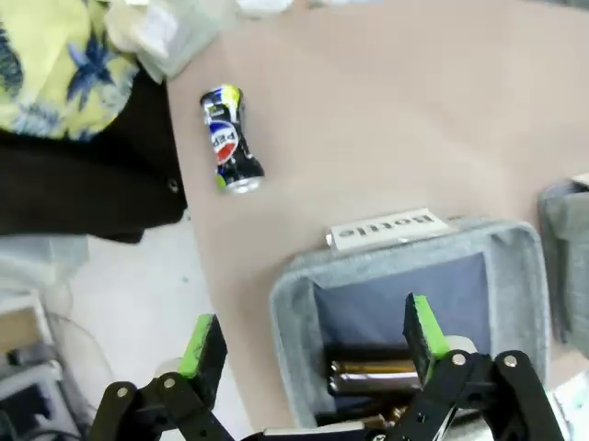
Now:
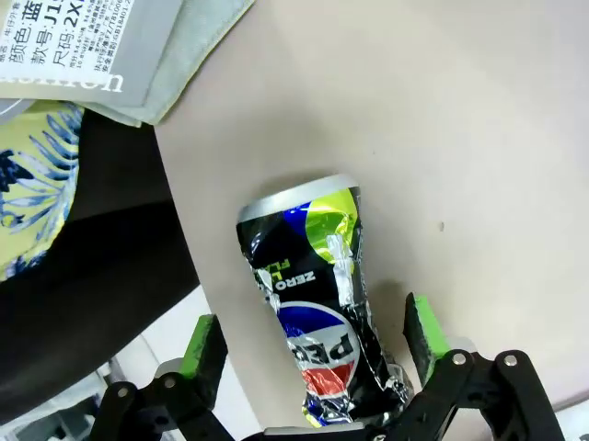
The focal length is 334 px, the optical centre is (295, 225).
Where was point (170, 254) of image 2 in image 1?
[149, 182]
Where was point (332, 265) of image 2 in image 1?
[229, 108]
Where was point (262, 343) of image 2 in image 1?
[202, 174]
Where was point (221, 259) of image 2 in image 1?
[188, 135]
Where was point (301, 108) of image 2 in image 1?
[227, 77]
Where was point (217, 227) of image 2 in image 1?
[188, 122]
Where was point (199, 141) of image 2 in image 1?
[185, 89]
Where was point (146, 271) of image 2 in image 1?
[135, 183]
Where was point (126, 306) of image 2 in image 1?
[121, 196]
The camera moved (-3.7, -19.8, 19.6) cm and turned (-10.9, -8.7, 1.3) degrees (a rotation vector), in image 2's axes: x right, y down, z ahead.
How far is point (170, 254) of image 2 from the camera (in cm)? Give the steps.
In image 1: (149, 182)
Lens distortion: too large to triangulate
Depth ≈ 33.3 cm
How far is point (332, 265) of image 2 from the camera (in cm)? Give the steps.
In image 1: (229, 108)
Lens distortion: too large to triangulate
Depth ≈ 11.4 cm
